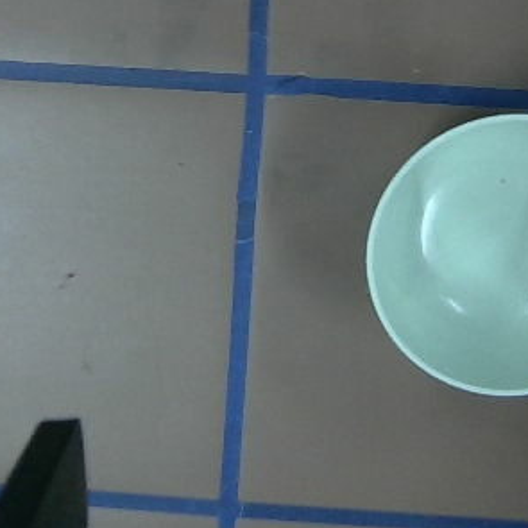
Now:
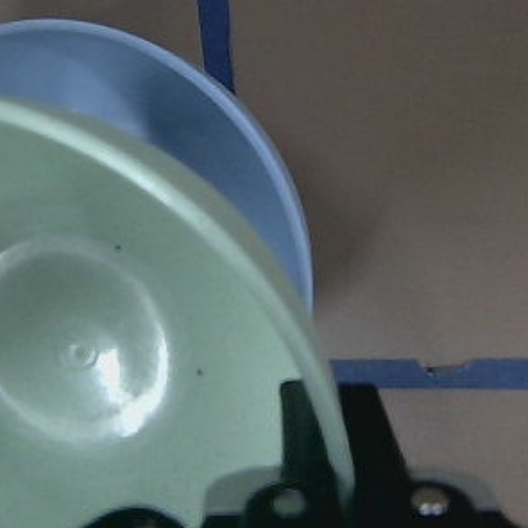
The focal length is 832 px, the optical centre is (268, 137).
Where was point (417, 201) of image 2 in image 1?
out of view
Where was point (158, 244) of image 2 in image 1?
out of view
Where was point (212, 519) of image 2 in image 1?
on the gripper
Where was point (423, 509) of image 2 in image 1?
on the gripper
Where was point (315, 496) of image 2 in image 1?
on the gripper
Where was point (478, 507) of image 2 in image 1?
on the gripper
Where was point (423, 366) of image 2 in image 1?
out of view
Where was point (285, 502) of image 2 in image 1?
on the gripper
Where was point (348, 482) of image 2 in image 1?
on the gripper
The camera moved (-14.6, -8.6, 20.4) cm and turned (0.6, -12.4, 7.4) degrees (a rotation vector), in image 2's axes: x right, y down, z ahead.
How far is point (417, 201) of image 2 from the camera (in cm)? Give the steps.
In image 1: out of view, so can't triangulate
Depth by eye ≈ 25.4 cm
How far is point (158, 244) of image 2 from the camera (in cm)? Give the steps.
In image 1: out of view, so can't triangulate
Depth by eye ≈ 17.6 cm
